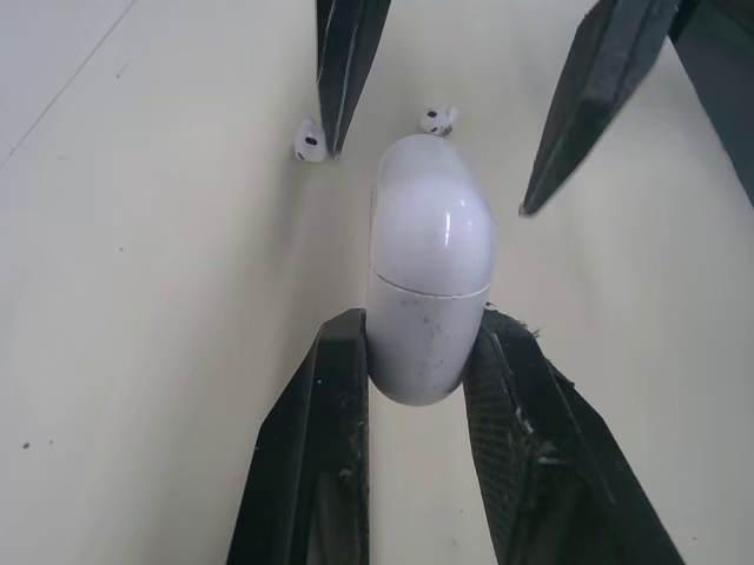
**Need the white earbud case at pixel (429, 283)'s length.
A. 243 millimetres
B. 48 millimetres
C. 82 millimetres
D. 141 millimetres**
B. 48 millimetres

